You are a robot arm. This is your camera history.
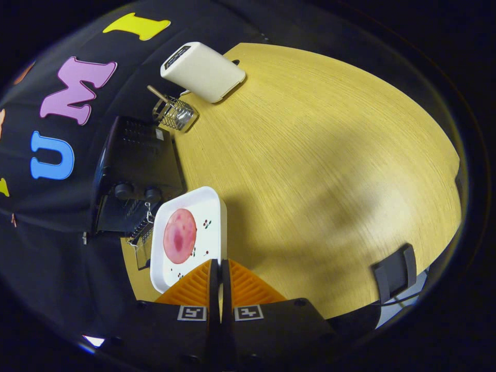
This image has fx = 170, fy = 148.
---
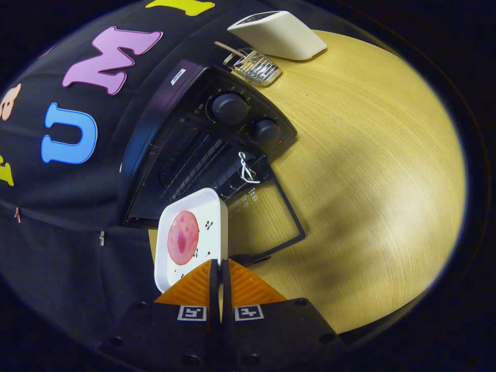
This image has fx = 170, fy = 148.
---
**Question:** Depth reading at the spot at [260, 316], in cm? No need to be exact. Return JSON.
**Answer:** {"value_cm": 6}

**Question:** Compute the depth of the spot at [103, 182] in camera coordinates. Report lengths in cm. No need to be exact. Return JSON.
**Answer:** {"value_cm": 61}

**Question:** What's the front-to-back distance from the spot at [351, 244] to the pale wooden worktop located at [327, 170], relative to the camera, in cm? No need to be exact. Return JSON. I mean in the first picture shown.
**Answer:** {"value_cm": 4}

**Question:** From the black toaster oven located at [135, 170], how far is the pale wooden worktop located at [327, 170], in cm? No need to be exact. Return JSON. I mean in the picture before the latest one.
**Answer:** {"value_cm": 32}

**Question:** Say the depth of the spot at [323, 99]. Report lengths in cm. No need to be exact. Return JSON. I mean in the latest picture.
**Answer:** {"value_cm": 24}

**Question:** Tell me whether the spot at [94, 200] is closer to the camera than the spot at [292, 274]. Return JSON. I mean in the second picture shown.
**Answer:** {"value": false}

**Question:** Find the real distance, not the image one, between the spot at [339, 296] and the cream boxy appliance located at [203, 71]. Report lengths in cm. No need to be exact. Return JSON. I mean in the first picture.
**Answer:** {"value_cm": 48}

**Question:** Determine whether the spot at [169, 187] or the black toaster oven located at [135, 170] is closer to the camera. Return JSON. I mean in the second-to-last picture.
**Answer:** {"value": "black toaster oven located at [135, 170]"}

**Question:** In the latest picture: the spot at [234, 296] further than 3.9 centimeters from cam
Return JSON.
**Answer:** {"value": true}

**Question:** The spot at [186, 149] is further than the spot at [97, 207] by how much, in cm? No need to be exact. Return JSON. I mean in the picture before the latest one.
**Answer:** {"value_cm": 15}

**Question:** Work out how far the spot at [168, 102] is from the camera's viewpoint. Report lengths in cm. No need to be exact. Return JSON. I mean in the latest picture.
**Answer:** {"value_cm": 14}

